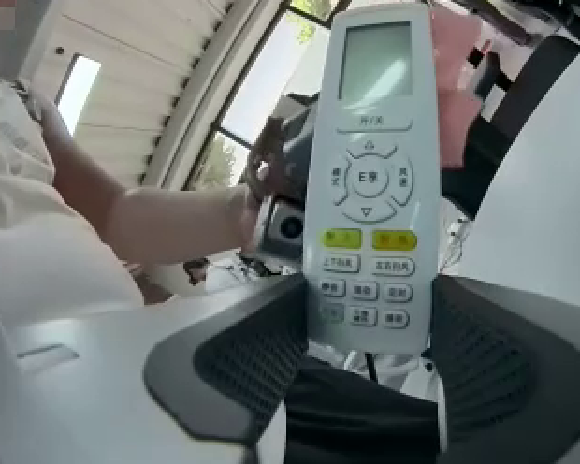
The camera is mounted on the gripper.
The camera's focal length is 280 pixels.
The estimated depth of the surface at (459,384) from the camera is 9.3 centimeters.
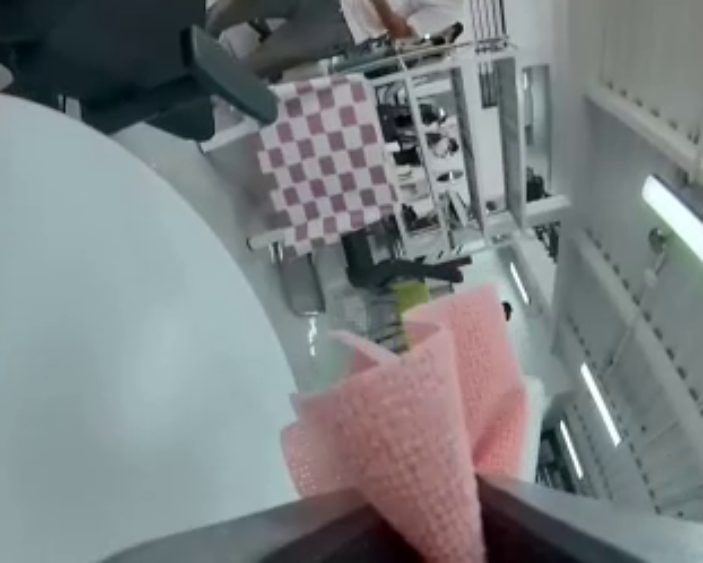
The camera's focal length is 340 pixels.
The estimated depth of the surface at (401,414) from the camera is 6.6 centimeters.
